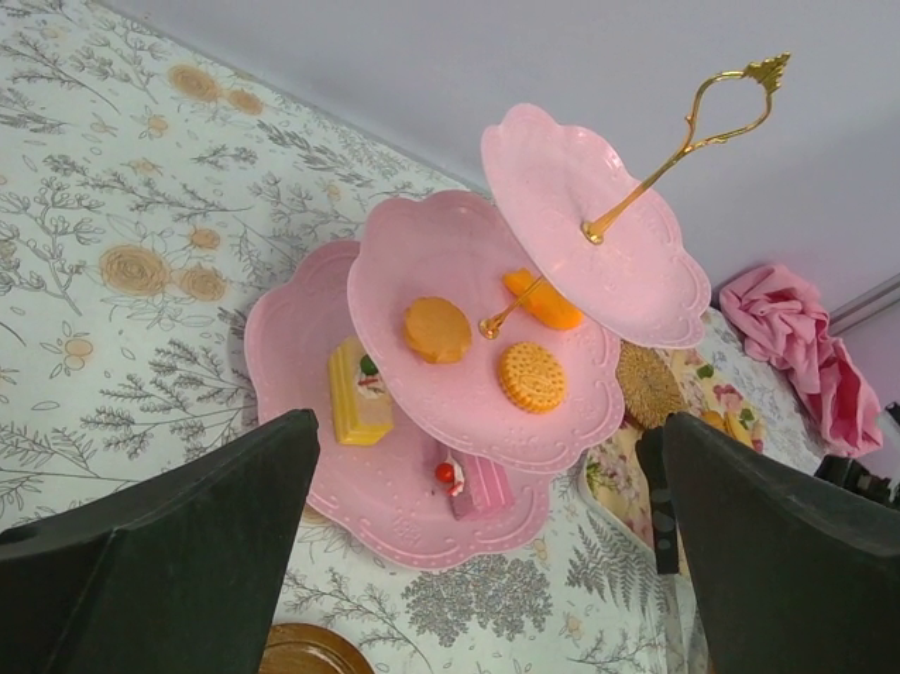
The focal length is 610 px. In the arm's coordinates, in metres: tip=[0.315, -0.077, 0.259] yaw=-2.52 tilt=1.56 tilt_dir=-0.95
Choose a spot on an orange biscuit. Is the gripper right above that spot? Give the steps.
Orange biscuit: pixel (436, 323)
Where the gripper would land: (220, 637)
Offset right in the picture ~ 0.046 m
Offset up in the picture ~ 0.149 m
Picture right, in the arm's axes = (cos(yaw), sin(yaw)) = (cos(-2.52), sin(-2.52)) = (-0.813, -0.582)
Picture up, in the arm's axes = (-sin(yaw), cos(yaw)) = (0.582, -0.813)
Move = offset right * picture right + offset up * picture up = 0.046 * (-0.813, -0.582) + 0.149 * (0.582, -0.813) = (0.049, -0.148) m
Goal = tip + move = (0.315, -0.077) + (0.049, -0.148) = (0.364, -0.225) m
Distance to move = sqrt(0.049**2 + (-0.148)**2) = 0.156 m
Lined up (within 0.02 m)? 0.156 >= 0.02, so no
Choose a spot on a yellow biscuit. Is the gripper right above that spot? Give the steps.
Yellow biscuit: pixel (532, 370)
Where the gripper would land: (220, 637)
Offset right in the picture ~ 0.117 m
Offset up in the picture ~ 0.148 m
Picture right, in the arm's axes = (cos(yaw), sin(yaw)) = (cos(-2.52), sin(-2.52)) = (-0.813, -0.582)
Picture up, in the arm's axes = (-sin(yaw), cos(yaw)) = (0.582, -0.813)
Move = offset right * picture right + offset up * picture up = 0.117 * (-0.813, -0.582) + 0.148 * (0.582, -0.813) = (-0.009, -0.188) m
Goal = tip + move = (0.315, -0.077) + (-0.009, -0.188) = (0.306, -0.265) m
Distance to move = sqrt((-0.009)**2 + (-0.188)**2) = 0.188 m
Lined up (within 0.02 m)? 0.188 >= 0.02, so no
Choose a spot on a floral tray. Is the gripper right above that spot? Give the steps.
Floral tray: pixel (614, 492)
Where the gripper would land: (220, 637)
Offset right in the picture ~ 0.293 m
Offset up in the picture ~ 0.159 m
Picture right, in the arm's axes = (cos(yaw), sin(yaw)) = (cos(-2.52), sin(-2.52)) = (-0.813, -0.582)
Picture up, in the arm's axes = (-sin(yaw), cos(yaw)) = (0.582, -0.813)
Move = offset right * picture right + offset up * picture up = 0.293 * (-0.813, -0.582) + 0.159 * (0.582, -0.813) = (-0.146, -0.300) m
Goal = tip + move = (0.315, -0.077) + (-0.146, -0.300) = (0.169, -0.377) m
Distance to move = sqrt((-0.146)**2 + (-0.300)**2) = 0.334 m
Lined up (within 0.02 m)? 0.334 >= 0.02, so no
